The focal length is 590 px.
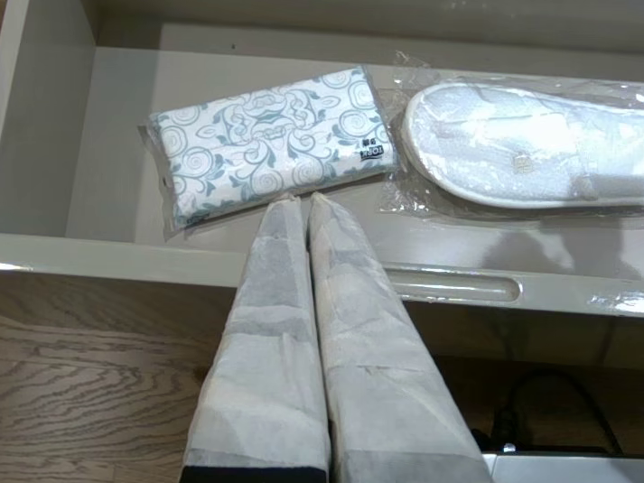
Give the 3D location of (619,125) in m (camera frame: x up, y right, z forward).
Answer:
(0.100, 0.256, 0.551)

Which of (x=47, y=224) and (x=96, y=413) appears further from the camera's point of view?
(x=96, y=413)

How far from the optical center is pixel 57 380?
2.798 feet

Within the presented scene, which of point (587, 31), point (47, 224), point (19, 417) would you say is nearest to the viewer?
point (47, 224)

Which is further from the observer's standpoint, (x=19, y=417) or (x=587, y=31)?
(x=19, y=417)

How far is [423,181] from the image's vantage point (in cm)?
53.9

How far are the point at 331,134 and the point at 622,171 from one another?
24.9 cm

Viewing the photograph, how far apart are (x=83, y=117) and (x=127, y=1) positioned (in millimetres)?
120

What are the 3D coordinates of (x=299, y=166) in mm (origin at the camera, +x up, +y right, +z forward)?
(64, -19, 511)

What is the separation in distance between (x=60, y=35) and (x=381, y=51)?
0.297 meters

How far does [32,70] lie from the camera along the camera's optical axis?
422 mm

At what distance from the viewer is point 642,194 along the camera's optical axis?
21.24 inches

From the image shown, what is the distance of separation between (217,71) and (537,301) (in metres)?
0.385

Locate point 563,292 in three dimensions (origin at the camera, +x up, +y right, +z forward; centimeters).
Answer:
(-2.6, 12.2, 31.9)

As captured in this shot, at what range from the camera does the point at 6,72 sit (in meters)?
0.389

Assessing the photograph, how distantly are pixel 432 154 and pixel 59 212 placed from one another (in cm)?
32.3

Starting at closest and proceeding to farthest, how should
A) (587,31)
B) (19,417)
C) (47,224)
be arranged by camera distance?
(47,224), (587,31), (19,417)

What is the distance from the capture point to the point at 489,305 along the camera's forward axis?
1.038 feet

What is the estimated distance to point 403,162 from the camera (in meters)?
0.541

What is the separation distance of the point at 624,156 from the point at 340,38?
27.5 centimetres

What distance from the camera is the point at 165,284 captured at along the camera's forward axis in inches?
12.11

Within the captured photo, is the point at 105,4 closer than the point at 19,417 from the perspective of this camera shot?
Yes

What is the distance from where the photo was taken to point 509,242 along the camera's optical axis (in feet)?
1.804
